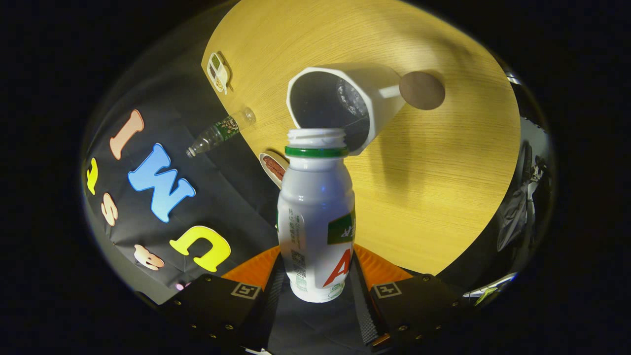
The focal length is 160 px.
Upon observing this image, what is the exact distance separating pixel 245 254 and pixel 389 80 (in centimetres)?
96.8

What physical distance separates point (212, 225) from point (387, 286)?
838mm

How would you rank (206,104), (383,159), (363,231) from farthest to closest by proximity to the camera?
(206,104), (363,231), (383,159)

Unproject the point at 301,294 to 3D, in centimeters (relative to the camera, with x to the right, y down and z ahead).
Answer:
(-1.7, 11.6, 11.5)

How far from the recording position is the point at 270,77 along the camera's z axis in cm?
24.9

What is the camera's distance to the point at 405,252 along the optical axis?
0.398 meters

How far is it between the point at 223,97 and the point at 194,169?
39.6cm

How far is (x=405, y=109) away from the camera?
15.0 centimetres

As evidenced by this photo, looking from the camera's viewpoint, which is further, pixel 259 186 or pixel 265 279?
pixel 259 186

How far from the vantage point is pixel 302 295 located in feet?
0.379

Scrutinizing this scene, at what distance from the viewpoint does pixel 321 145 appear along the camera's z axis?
0.082 meters

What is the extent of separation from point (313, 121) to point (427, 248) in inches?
16.11

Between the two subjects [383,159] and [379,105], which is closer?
[379,105]

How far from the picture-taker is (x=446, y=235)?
0.239m

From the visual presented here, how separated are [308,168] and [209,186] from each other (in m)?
0.758

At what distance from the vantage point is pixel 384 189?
276 millimetres

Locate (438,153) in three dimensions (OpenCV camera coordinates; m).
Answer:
(0.148, -0.044, 0.160)

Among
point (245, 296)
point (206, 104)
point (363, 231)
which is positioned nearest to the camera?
point (245, 296)

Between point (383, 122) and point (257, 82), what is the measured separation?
348mm

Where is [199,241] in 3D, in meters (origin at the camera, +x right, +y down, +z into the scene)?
(-0.622, 0.342, 0.605)

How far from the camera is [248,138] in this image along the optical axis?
57.2 cm

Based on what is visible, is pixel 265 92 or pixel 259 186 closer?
pixel 265 92

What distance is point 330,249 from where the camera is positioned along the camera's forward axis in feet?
0.304
